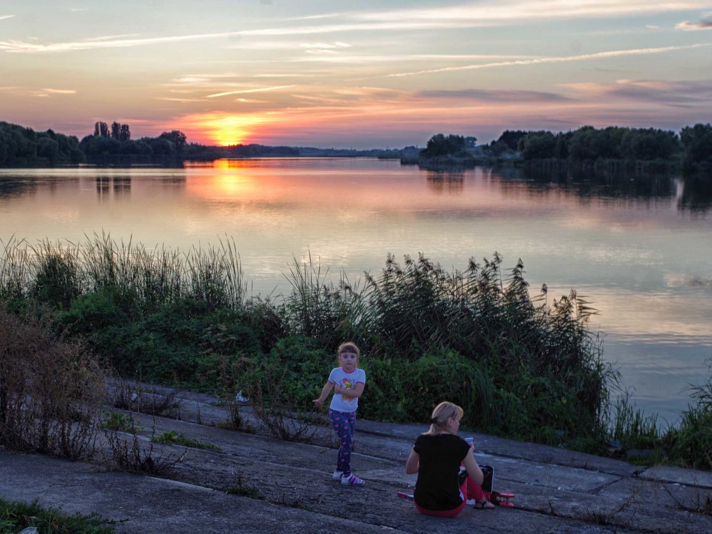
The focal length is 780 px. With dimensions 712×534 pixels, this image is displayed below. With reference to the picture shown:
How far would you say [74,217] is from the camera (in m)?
42.6

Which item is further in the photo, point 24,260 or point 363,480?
point 24,260

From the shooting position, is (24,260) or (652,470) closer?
(652,470)

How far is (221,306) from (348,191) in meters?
60.9

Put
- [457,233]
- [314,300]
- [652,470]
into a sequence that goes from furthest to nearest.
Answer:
[457,233], [314,300], [652,470]

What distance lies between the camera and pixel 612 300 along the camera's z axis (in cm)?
2152

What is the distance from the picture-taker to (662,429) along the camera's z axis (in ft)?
36.9

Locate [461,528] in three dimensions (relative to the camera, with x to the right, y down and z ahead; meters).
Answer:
(0.78, 1.94, 5.78)

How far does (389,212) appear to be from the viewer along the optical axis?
160 ft

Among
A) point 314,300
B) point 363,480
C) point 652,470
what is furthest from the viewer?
point 314,300

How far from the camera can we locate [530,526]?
595 cm

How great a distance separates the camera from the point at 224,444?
810 centimetres

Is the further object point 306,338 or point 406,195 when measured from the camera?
point 406,195

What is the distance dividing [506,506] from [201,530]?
8.54ft

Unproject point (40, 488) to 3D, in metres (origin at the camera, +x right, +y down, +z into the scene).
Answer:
(-2.37, 1.67, 5.83)

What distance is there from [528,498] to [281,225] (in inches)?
1312

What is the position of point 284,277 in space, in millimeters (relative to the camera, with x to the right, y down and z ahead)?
(-2188, 317, 23759)

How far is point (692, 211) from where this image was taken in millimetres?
49096

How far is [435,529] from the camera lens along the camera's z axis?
5732 millimetres

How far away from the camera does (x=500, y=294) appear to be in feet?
43.0

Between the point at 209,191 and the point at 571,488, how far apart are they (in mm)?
67385

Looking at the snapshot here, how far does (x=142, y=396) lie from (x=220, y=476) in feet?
11.2

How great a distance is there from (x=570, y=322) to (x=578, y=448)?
3526mm
